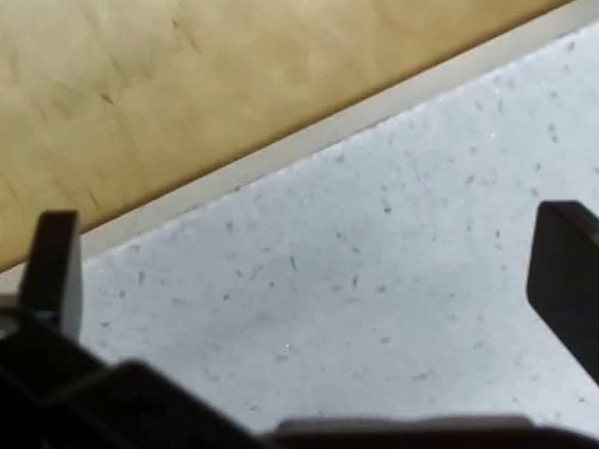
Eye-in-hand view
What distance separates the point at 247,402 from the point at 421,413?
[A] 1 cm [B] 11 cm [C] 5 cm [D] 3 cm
[C]
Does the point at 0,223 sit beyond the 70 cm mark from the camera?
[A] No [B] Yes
[A]
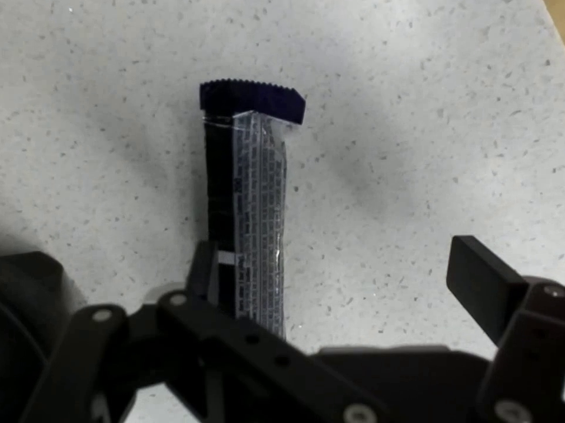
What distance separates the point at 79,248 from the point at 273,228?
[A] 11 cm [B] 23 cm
[A]
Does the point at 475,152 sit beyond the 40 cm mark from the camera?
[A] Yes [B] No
[B]
